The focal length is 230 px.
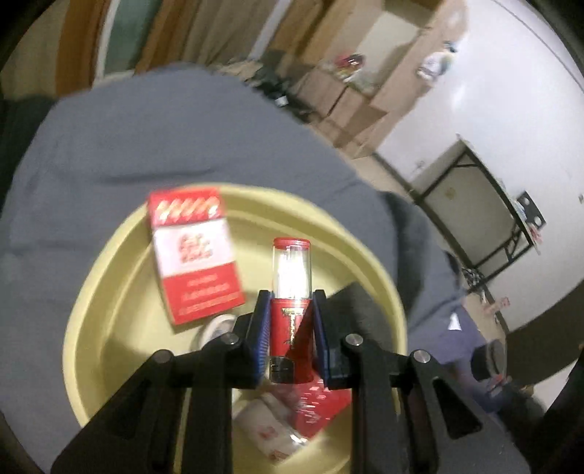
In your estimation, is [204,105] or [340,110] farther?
[340,110]

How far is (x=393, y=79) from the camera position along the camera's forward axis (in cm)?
91.1

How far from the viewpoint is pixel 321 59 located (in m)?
1.33

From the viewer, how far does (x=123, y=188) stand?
16.7 cm

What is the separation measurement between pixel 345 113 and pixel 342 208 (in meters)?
1.52

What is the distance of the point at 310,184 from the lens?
0.951ft

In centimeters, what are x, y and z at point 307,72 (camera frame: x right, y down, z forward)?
(17.6, -139.5, 145.0)

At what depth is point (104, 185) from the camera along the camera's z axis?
0.16 meters

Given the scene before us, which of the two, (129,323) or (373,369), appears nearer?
(373,369)

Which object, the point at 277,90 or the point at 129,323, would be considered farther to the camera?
the point at 277,90

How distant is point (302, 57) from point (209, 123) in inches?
59.82

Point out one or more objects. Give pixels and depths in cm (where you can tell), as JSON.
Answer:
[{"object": "black-framed table", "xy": [471, 204], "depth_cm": 138.1}, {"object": "yellow basin", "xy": [110, 314], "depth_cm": 10.8}, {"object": "white packet", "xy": [266, 423]}, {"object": "grey bedsheet", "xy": [164, 128], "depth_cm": 23.4}]

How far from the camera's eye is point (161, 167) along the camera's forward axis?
0.657 feet

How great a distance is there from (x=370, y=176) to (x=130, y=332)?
5.520 feet

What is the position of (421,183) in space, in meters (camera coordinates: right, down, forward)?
(1.171, -0.499, 1.642)

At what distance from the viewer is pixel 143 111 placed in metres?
0.24

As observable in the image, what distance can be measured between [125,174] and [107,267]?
0.12 meters

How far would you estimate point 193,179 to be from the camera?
8.38 inches
